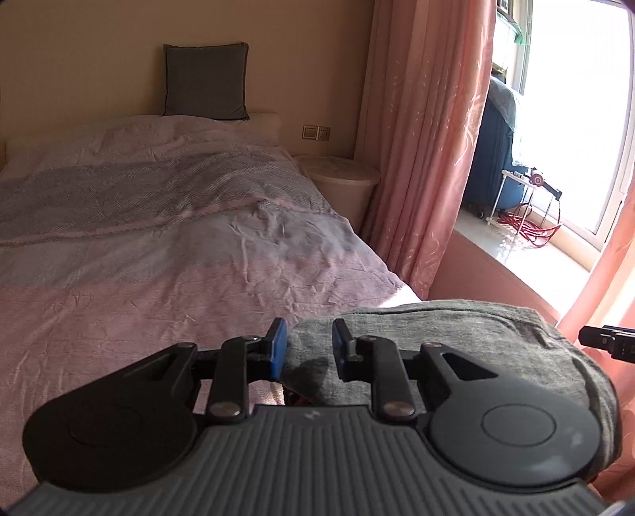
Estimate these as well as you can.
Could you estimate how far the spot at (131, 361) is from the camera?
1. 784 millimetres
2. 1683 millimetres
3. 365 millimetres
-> 3.
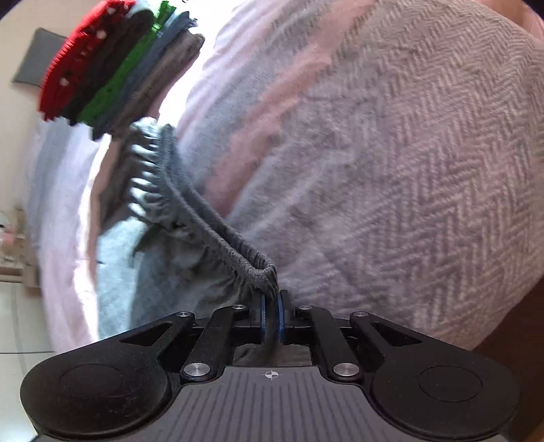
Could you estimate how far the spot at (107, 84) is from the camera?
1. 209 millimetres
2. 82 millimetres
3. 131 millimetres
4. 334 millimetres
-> 4.
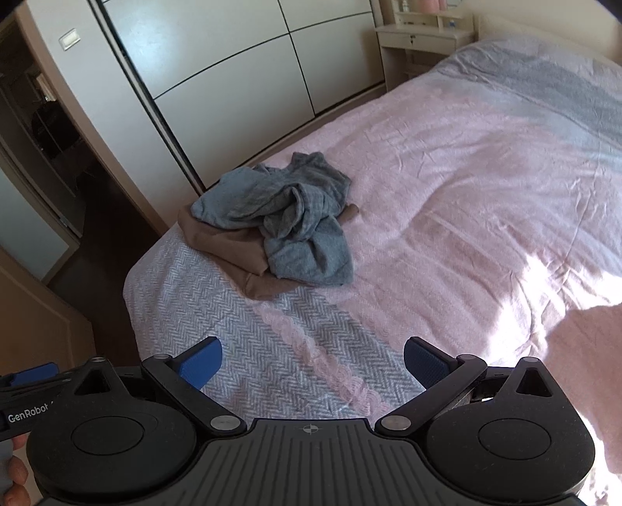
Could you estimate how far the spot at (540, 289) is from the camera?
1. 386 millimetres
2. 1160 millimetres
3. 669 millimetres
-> 1.
